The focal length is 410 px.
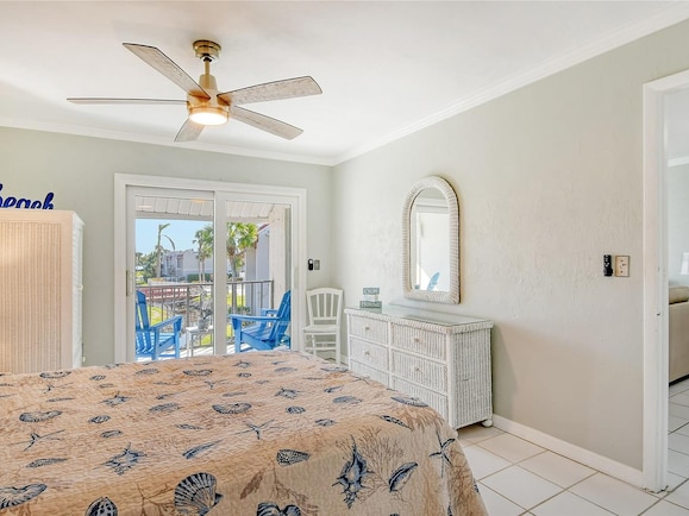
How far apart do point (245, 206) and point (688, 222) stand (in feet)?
18.1

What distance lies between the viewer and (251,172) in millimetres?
4460

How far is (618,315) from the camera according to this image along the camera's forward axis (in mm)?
2271

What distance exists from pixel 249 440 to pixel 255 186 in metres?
3.58

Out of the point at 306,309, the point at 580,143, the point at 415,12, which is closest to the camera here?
the point at 415,12

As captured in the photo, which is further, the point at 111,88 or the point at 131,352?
the point at 131,352

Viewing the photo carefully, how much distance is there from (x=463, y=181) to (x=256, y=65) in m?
1.75

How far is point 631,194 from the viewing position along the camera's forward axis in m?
2.21

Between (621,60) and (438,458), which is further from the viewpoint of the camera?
(621,60)

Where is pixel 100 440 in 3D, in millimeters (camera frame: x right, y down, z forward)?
(-750, 561, 1243)

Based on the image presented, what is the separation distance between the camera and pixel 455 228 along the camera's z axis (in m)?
3.26

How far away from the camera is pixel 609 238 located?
2.30 metres

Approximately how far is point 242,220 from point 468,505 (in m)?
3.62

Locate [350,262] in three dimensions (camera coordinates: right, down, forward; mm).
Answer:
(68, 48, 4653)

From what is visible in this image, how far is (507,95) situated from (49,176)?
381 centimetres

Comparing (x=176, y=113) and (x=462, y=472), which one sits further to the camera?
(x=176, y=113)

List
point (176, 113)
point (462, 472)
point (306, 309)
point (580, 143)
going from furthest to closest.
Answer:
point (306, 309) → point (176, 113) → point (580, 143) → point (462, 472)

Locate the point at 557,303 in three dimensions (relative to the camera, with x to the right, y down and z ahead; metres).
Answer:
(1.35, 0.29, 2.57)

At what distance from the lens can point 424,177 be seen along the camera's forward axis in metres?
3.55

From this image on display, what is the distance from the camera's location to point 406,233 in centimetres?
377

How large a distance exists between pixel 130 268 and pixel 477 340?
3.20 m

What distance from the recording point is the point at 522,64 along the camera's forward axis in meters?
2.58

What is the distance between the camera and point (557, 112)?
2.57m
